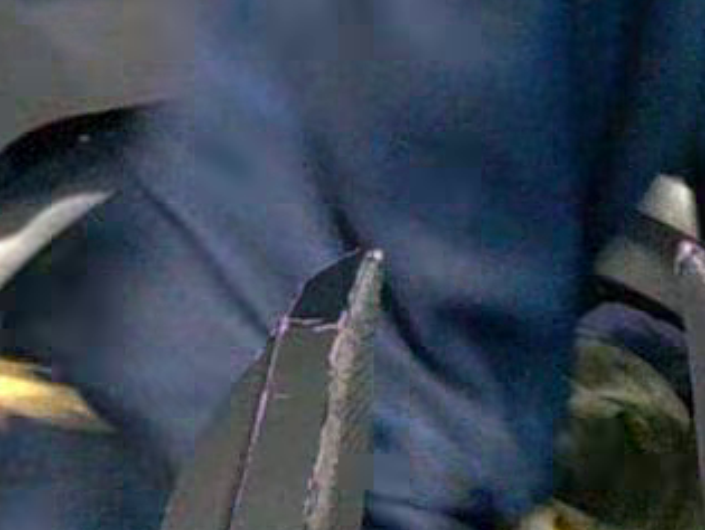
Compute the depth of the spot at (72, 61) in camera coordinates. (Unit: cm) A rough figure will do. 33 centimeters
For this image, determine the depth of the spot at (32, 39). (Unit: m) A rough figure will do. 0.32 meters
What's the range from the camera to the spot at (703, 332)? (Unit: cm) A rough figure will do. 10 centimeters
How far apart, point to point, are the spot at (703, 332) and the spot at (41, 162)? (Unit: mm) 330 millimeters
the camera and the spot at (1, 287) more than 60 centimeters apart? no
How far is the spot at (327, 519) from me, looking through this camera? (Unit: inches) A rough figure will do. 3 inches
